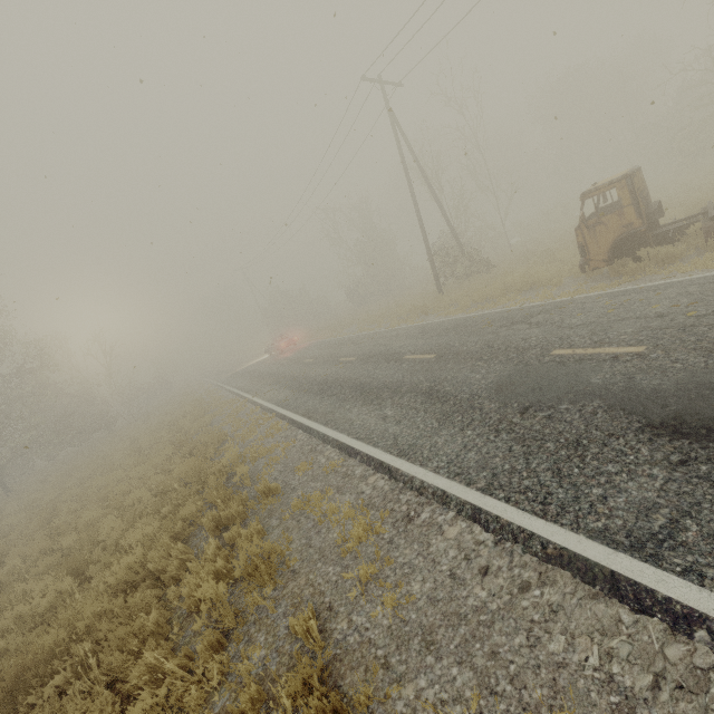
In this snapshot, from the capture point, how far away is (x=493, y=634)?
2.96 meters

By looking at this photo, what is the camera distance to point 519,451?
4633mm

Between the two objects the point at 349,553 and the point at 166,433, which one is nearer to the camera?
the point at 349,553

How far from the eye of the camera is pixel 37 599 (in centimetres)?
654

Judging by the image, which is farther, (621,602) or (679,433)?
(679,433)

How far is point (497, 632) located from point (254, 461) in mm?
7345

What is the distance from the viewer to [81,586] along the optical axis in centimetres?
719

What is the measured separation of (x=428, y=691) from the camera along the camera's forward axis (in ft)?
9.15

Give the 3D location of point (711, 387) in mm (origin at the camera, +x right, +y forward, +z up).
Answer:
(4042, 4074, -350)

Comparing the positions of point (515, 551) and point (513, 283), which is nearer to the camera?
point (515, 551)

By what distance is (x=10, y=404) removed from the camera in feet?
73.8

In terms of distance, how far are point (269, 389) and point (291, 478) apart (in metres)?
9.92

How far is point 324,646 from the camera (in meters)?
3.54

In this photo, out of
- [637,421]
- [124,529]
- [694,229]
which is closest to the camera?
[637,421]

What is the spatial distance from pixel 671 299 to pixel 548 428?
14.5 ft

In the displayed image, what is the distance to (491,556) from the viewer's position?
3.62m

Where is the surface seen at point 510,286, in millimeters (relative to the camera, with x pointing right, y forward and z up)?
(6180, 14383, 2854)

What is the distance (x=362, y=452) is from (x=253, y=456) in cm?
398

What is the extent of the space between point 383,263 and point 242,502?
1182 inches

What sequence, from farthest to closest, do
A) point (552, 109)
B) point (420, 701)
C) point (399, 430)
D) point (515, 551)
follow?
point (552, 109), point (399, 430), point (515, 551), point (420, 701)
